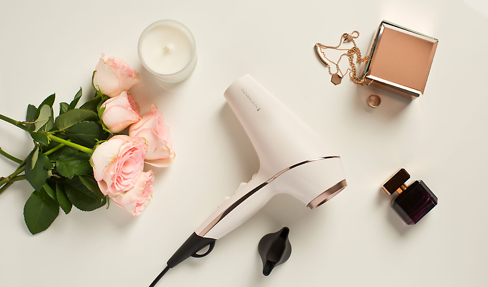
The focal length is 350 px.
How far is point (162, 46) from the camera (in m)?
0.483
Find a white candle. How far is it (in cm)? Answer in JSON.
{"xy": [168, 50], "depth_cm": 48.1}
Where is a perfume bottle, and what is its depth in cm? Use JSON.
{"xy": [410, 197], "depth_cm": 51.5}
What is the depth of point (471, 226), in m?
0.545
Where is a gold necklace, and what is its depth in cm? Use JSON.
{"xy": [347, 53], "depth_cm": 54.2}
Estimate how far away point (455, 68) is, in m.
0.550
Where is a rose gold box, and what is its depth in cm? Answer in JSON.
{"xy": [399, 60], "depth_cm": 50.2}
